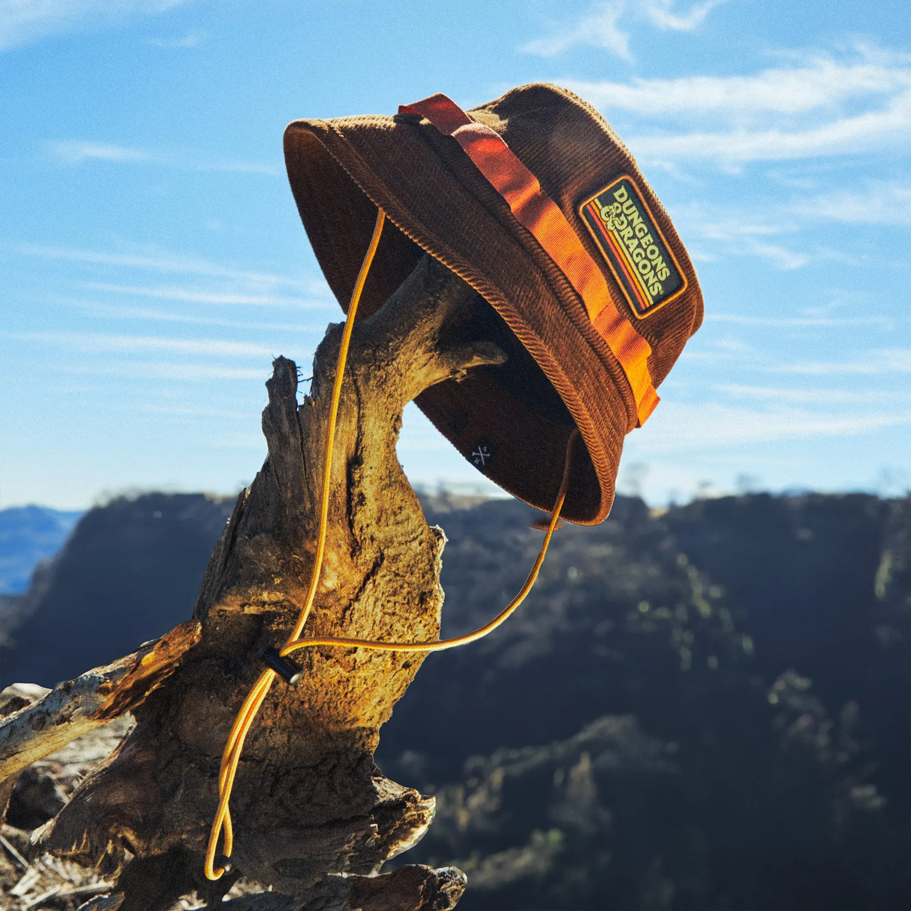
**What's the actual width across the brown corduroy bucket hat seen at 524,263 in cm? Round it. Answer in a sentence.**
To fit around the brown corduroy bucket hat seen at 524,263, the fingers should spread 23 centimeters.

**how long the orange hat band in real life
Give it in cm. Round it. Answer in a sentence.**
At its longest, the orange hat band measures roughly 21 centimeters.

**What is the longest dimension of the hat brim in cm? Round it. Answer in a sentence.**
From one end to the other, the hat brim is roughly 27 centimeters.

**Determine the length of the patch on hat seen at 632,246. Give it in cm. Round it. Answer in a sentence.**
The real-world length of the patch on hat seen at 632,246 comes to approximately 8 centimeters.

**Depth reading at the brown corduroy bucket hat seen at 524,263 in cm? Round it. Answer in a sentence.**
The range from the camera to the brown corduroy bucket hat seen at 524,263 is 70 centimeters.

